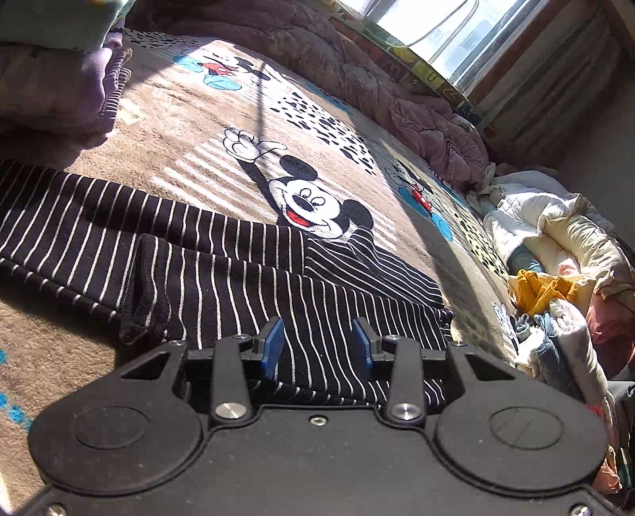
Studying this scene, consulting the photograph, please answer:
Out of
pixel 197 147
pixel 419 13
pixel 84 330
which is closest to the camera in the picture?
pixel 84 330

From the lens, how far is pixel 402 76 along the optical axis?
4.584 ft

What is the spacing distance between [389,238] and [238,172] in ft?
0.794

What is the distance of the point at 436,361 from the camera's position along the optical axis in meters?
0.089

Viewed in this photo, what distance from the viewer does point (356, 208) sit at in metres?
0.440

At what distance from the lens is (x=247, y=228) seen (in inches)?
10.00

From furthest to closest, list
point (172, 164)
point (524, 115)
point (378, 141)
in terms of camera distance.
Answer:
point (524, 115) > point (378, 141) > point (172, 164)

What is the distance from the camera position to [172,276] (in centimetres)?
18.0

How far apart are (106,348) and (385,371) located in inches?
5.91

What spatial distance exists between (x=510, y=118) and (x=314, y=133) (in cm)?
156.2

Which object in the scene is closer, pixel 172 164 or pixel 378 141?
pixel 172 164

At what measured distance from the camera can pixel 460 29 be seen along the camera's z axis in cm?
117.6

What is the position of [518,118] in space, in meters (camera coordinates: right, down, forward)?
(1.235, -0.855, 1.393)

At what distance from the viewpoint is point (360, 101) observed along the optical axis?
1176 millimetres

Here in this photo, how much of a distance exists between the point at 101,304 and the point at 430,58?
5.910ft

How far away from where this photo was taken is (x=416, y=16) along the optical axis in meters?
1.178

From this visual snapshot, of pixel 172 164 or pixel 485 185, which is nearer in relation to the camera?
pixel 172 164

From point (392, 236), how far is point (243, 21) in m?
1.270

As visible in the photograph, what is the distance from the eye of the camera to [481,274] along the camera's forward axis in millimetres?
652

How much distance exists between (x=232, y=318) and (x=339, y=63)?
134.8 cm

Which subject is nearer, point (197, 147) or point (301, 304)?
point (301, 304)

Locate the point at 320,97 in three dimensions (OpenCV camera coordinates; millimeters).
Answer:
(6, -543, 921)

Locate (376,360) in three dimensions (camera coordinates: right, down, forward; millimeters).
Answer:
(19, 34, 92)
